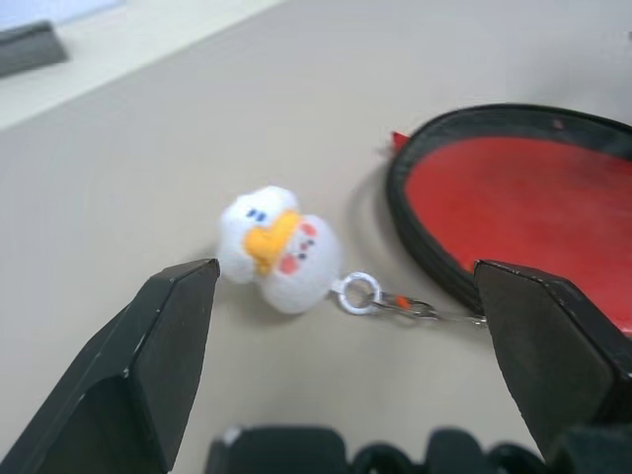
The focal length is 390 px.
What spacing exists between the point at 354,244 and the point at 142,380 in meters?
0.171

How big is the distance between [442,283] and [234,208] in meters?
0.109

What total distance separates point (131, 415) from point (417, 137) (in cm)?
23.4

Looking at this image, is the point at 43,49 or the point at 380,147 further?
the point at 43,49

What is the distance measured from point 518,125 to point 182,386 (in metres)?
0.284

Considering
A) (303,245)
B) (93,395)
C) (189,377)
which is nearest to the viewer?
(93,395)

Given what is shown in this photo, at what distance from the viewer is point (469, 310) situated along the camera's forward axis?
0.626ft

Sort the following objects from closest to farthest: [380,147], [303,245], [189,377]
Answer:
[189,377]
[303,245]
[380,147]

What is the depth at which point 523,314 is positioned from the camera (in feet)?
0.266

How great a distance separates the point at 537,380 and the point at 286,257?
0.119 metres

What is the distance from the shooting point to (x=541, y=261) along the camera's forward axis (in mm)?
205

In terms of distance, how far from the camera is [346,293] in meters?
0.203

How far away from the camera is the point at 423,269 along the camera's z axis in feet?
0.672

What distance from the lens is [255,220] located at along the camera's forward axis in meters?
0.182

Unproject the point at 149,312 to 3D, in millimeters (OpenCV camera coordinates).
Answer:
(-29, 13, 68)

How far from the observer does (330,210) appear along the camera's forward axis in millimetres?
241

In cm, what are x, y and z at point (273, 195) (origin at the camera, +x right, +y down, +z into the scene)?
(-2.0, -2.2, 19.1)

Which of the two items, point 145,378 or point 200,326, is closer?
point 145,378

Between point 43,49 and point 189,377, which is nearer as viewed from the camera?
point 189,377

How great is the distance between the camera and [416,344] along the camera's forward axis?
18.4 cm

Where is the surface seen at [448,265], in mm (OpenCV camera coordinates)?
(64, 12, 187)

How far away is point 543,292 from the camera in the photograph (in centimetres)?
7.5
